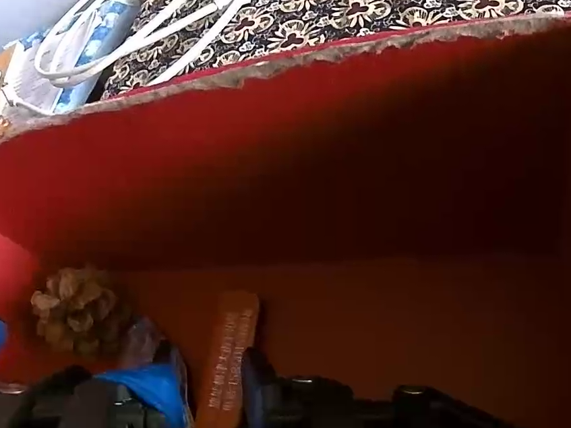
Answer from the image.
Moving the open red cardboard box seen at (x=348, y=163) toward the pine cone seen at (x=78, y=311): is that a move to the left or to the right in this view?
Left
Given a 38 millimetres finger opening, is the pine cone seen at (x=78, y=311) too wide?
Yep
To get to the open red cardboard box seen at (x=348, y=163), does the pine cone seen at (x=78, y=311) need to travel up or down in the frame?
Up
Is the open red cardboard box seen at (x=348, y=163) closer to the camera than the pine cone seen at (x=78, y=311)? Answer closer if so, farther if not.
Closer
